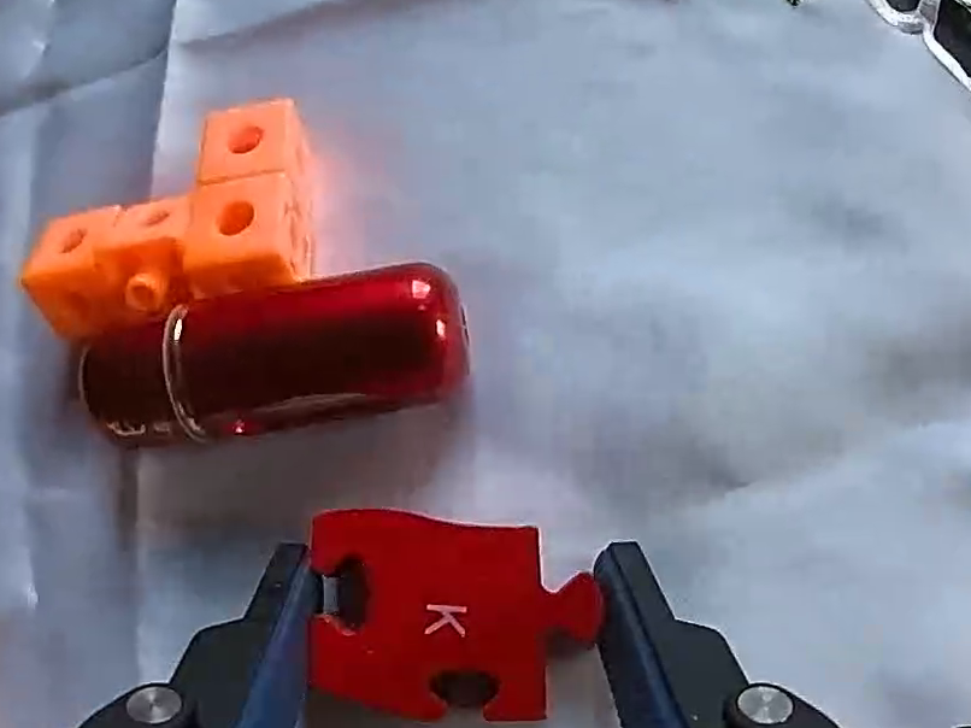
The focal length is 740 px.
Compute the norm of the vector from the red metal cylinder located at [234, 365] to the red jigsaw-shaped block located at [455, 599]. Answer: About 5.3 centimetres.
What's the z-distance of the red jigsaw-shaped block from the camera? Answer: About 10.9 centimetres.
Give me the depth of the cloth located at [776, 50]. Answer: About 15.0 centimetres.
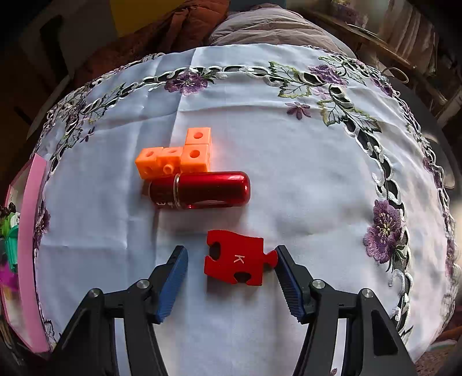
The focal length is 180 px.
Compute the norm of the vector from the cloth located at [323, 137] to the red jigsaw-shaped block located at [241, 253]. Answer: About 13.6 centimetres.
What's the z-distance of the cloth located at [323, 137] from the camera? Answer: About 15.1 centimetres.
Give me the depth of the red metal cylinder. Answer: About 11.6 centimetres.
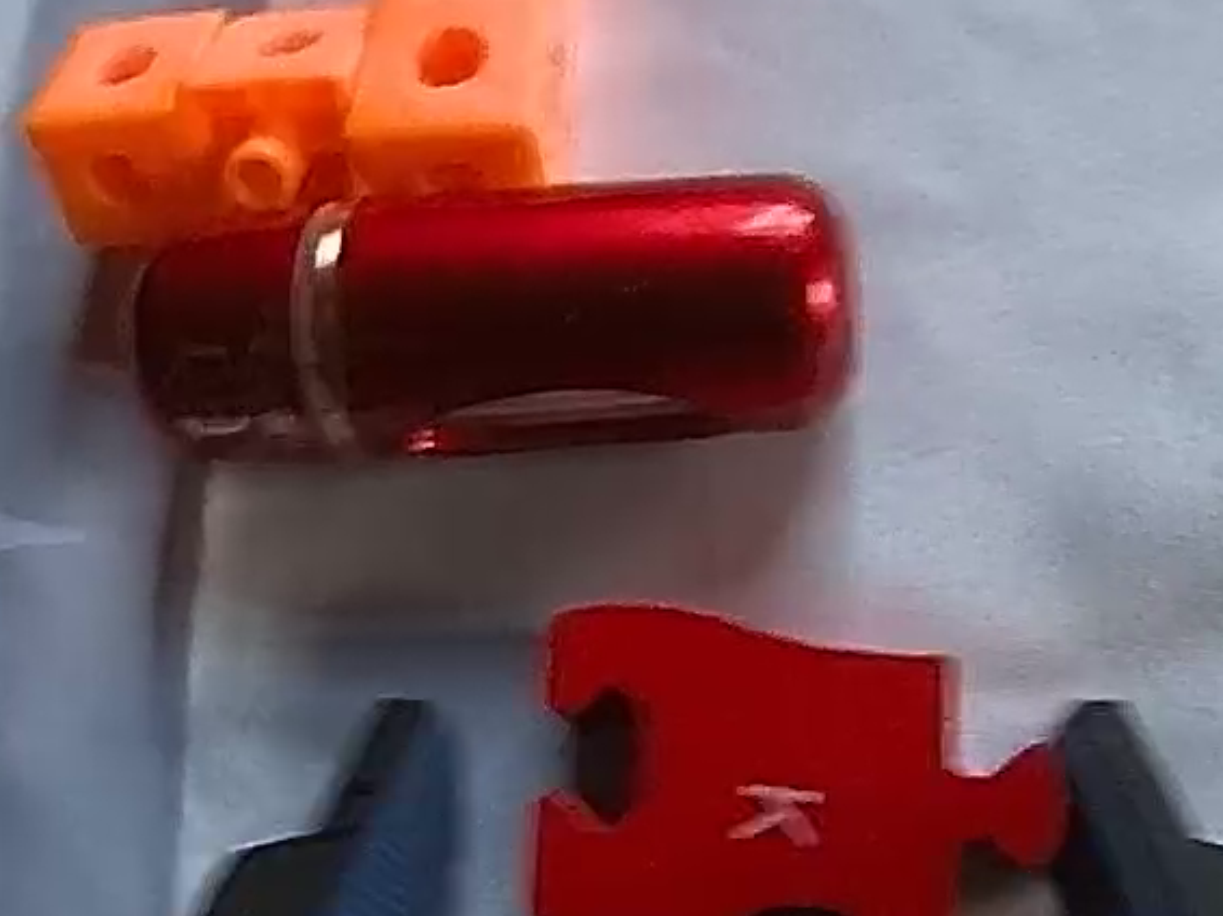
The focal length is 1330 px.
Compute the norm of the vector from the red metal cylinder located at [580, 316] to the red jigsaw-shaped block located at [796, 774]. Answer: About 4.5 centimetres.
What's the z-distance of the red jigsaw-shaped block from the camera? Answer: About 10.4 centimetres.
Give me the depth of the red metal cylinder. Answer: About 12.0 centimetres.
